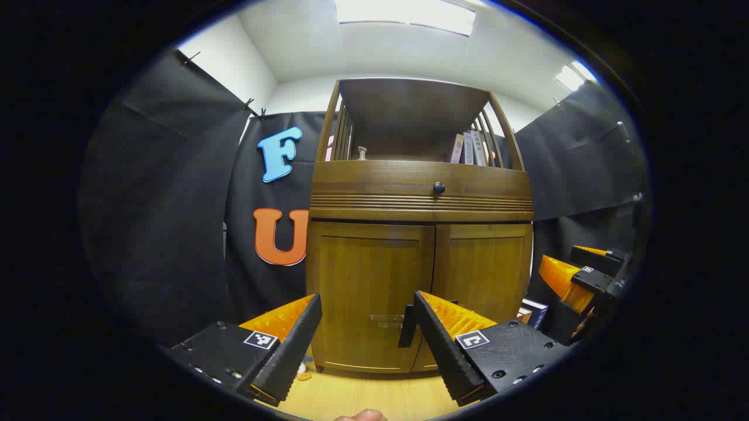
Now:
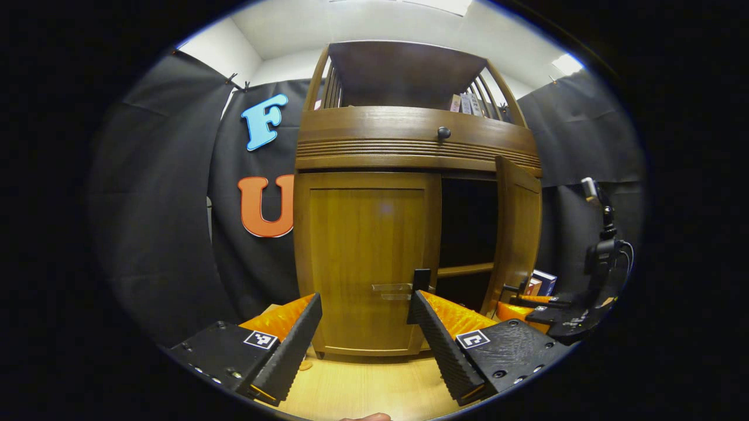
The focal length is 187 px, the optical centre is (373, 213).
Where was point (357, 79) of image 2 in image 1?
[367, 119]
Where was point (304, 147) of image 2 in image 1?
[317, 198]
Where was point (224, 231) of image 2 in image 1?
[237, 255]
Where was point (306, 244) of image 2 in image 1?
[316, 280]
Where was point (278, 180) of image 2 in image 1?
[292, 214]
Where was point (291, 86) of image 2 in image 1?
[305, 118]
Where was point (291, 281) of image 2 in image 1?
hidden
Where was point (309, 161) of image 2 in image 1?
[321, 211]
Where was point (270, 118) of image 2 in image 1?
[285, 152]
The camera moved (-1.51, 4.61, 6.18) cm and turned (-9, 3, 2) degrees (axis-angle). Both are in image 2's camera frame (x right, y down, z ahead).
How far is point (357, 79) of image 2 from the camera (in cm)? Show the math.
Match in image 1: (367, 119)
Lens distortion: too large to triangulate
Depth ≈ 55.4 cm
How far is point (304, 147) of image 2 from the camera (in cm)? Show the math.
Match in image 1: (317, 198)
Lens distortion: too large to triangulate
Depth ≈ 30.6 cm
